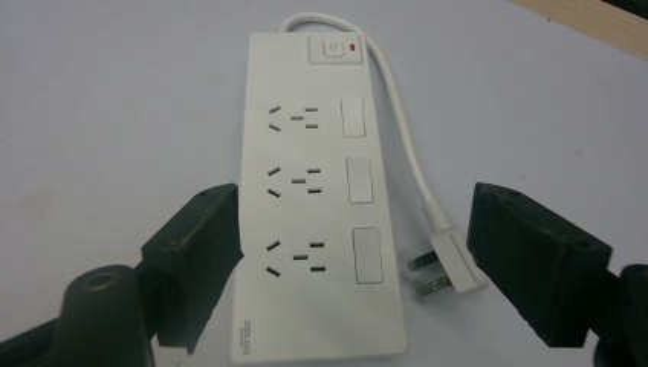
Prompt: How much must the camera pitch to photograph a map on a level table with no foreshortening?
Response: roughly 24 deg

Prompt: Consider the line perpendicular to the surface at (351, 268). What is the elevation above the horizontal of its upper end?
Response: roughly 88 deg

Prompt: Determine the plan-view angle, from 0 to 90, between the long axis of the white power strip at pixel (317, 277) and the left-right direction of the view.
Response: roughly 87 deg

